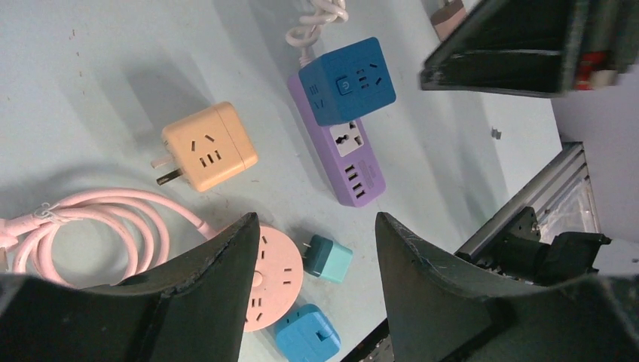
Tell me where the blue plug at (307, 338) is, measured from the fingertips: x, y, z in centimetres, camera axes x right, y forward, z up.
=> (-1.3, 18.8, -14.7)
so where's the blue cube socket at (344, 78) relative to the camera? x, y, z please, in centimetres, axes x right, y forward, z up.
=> (1.9, 26.8, 8.5)
